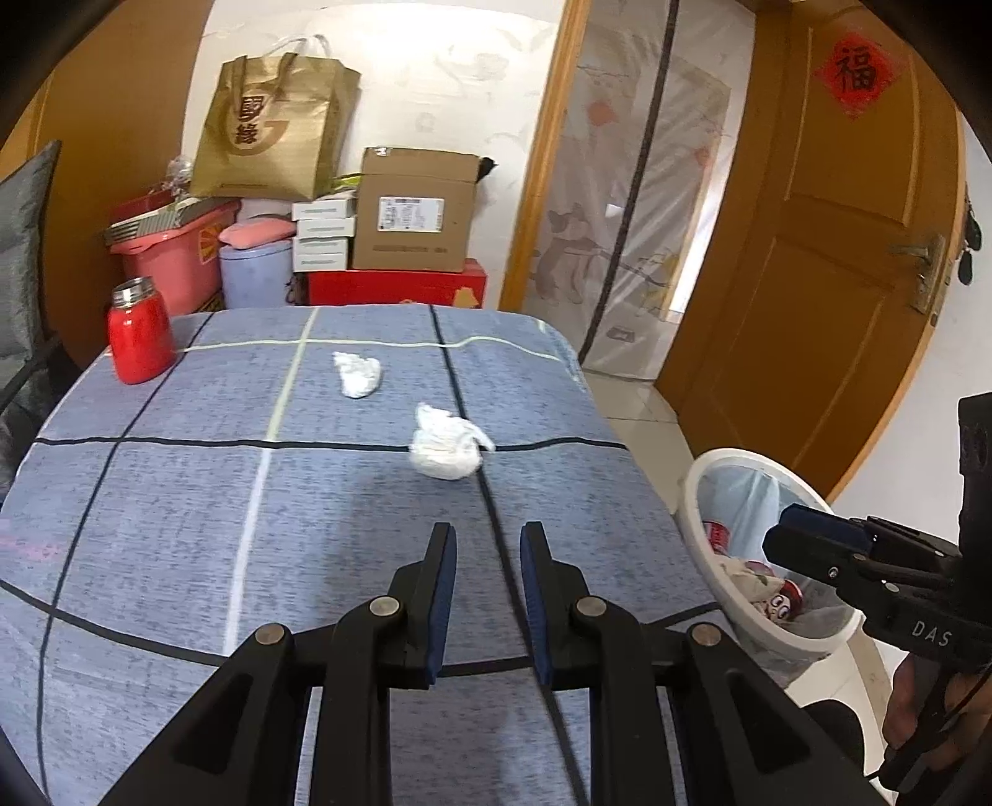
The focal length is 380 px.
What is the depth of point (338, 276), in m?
0.709
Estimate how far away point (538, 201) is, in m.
0.827
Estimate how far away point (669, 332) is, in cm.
146.3
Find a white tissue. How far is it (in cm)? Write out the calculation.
Position in the image: (446, 443)
Endpoints: (413, 435), (481, 458)
Size in pixels = sqrt((481 - 413)**2 + (458 - 435)**2) = 72 px
Real size ~ 4.7 cm
Depth = focal length * real size / size in pixels = 380 * 4.7 / 72 = 24.8 cm
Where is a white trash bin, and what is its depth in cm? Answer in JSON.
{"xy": [742, 491], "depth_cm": 36.4}
